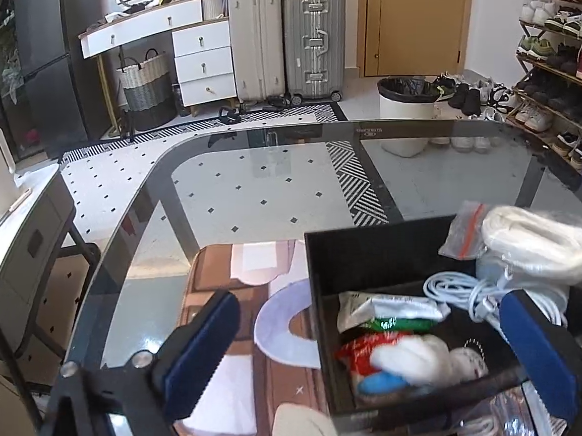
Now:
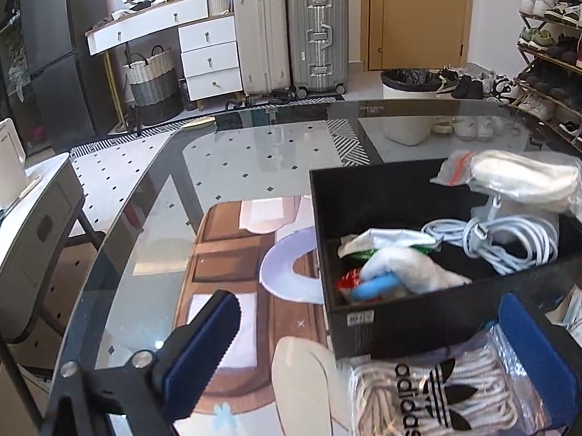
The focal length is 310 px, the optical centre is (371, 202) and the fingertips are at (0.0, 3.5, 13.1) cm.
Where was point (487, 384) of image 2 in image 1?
out of view
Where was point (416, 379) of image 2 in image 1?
out of view
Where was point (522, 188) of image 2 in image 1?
[538, 262]
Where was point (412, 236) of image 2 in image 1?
[416, 307]
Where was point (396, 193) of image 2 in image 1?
[398, 250]
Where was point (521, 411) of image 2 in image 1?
out of view
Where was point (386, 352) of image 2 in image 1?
[388, 425]
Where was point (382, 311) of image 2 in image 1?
[386, 408]
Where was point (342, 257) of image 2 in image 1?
[342, 331]
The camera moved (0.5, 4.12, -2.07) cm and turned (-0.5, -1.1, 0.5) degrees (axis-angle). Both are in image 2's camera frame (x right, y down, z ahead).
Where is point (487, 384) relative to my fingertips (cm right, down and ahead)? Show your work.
Match in image 1: out of view, so can't triangulate
Depth by eye ~ 14.5 cm
Right of the camera ~ 6.6 cm
Down from the camera ~ 10.4 cm
Offset = (right, down, depth) - fingertips = (6.6, 10.4, 14.5) - (0.0, 3.5, 13.1) = (6.6, 6.9, 1.4) cm
Would closing now pinch that exact spot? no
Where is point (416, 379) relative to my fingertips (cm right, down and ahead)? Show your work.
Match in image 1: out of view, so can't triangulate
Depth by eye ~ 14.7 cm
Right of the camera ~ 2.5 cm
Down from the camera ~ 9.6 cm
Offset = (right, down, depth) - fingertips = (2.5, 9.6, 14.7) - (0.0, 3.5, 13.1) = (2.5, 6.1, 1.6) cm
Would closing now pinch that exact spot? no
